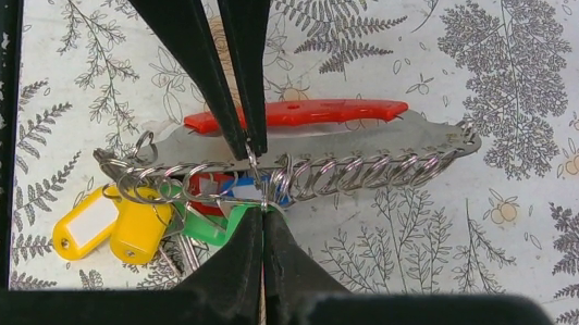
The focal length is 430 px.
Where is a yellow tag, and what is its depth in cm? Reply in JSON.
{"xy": [143, 223], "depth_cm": 19.4}
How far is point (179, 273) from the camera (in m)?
0.216
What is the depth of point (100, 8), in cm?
25.1
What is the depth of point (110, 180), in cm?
22.4
